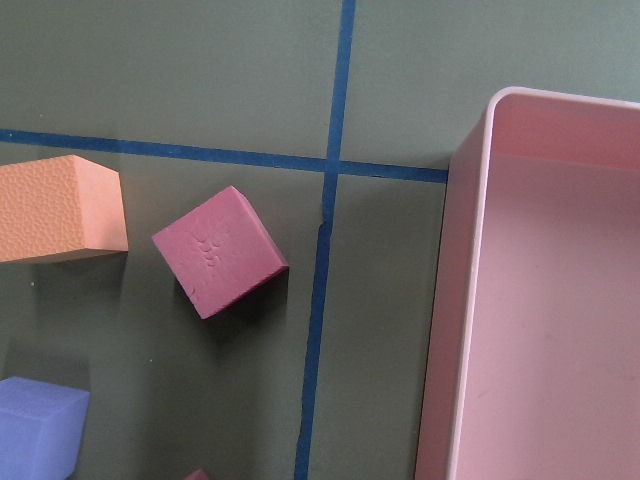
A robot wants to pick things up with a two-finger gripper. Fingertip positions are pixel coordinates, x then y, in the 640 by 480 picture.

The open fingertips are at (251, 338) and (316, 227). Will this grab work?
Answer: No

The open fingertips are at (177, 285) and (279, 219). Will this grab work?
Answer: Yes

